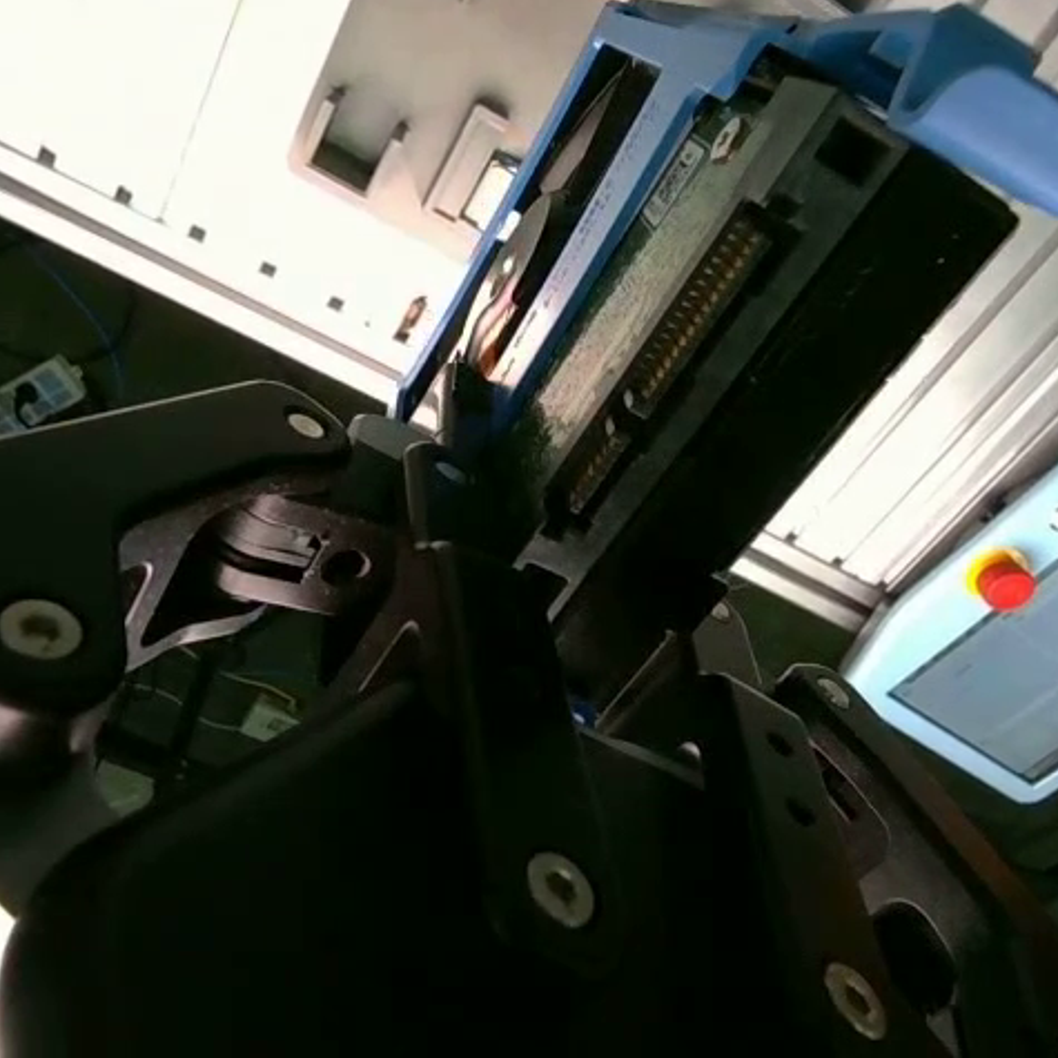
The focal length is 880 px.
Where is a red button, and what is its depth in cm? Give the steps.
Pixel: (1005, 584)
Opposite edges: (986, 603), (1024, 565)
Apparent span = √((1024 − 986)² + (603 − 565)²) = 54 px
Real span ≈ 3.0 cm
Depth = focal length × real span ÷ apparent span = 880 × 3.0 ÷ 54 = 48.9 cm
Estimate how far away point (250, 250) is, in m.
0.465
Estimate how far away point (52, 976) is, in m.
0.053
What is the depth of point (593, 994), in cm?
6.6
